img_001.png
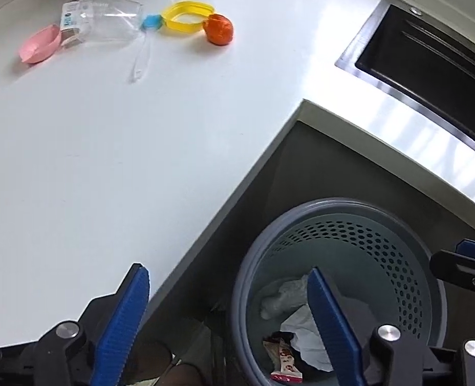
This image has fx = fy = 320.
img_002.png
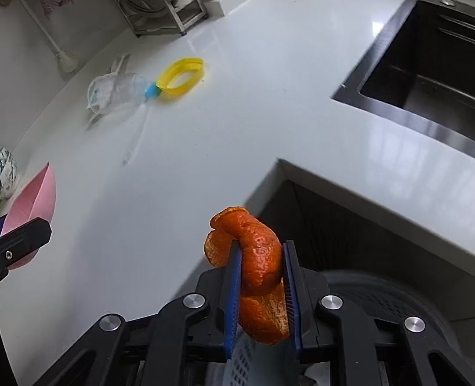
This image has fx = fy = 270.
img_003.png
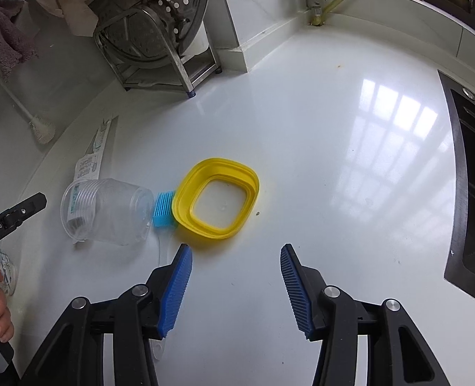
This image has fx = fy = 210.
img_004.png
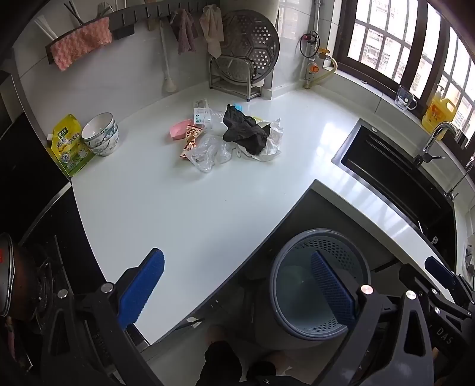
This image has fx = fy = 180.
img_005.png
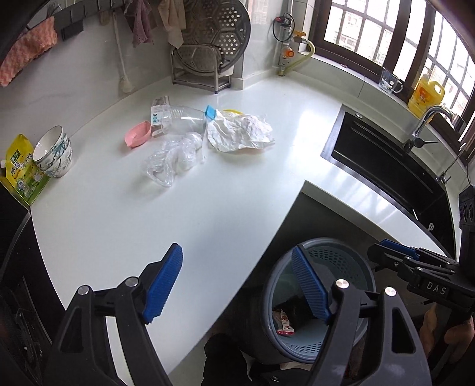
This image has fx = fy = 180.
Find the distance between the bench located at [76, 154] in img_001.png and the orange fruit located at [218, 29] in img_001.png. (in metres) 0.236 m.
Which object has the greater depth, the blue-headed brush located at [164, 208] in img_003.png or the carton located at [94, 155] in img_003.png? The carton.
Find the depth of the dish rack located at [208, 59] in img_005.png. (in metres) 0.441 m.
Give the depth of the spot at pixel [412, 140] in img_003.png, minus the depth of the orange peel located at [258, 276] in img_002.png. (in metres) 0.081 m.
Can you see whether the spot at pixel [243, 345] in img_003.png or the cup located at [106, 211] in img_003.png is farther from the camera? The cup located at [106, 211] in img_003.png.
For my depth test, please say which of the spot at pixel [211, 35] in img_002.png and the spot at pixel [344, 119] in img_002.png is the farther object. The spot at pixel [211, 35] in img_002.png.
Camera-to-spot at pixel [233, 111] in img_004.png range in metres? 0.431 m.
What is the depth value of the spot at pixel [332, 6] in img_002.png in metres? 0.384 m.
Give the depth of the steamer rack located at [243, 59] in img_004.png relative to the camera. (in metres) 0.495 m.
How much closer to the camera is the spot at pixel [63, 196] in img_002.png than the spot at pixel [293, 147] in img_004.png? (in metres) 0.111 m.
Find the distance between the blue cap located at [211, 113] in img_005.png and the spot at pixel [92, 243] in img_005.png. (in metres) 0.373 m.
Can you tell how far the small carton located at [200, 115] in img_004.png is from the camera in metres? 0.517 m.
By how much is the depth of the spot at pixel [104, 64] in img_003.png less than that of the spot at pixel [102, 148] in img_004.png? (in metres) 0.081 m.
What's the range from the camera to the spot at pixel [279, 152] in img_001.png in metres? 0.472 m.
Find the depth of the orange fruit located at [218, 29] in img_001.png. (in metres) 0.365 m.
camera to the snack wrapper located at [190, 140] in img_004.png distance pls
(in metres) 0.422 m.
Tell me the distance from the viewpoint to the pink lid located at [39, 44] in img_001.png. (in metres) 0.381 m.
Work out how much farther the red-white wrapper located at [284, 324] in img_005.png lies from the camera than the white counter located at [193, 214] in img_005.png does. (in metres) 0.094 m.
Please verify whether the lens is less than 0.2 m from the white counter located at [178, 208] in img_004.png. No.
